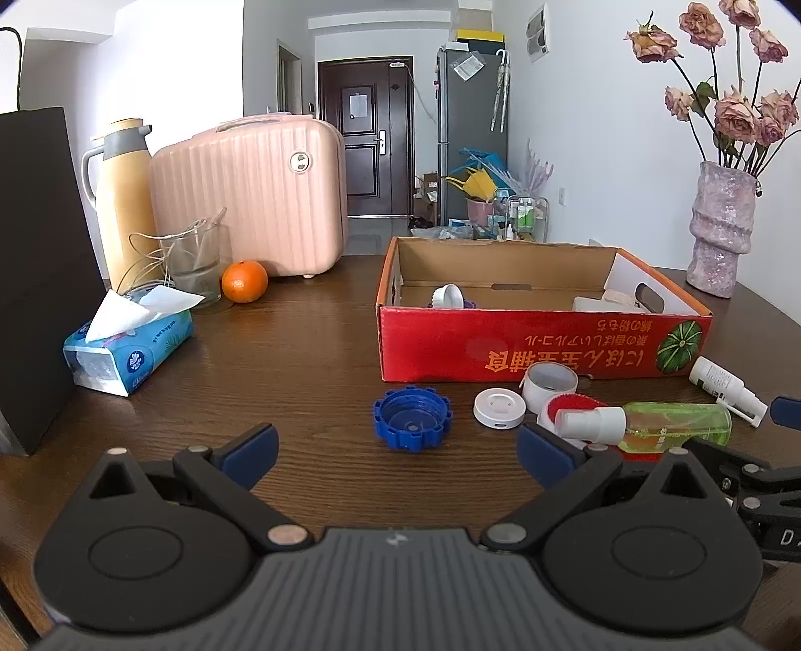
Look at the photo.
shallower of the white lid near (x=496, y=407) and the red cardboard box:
the white lid
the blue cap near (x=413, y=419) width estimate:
53 mm
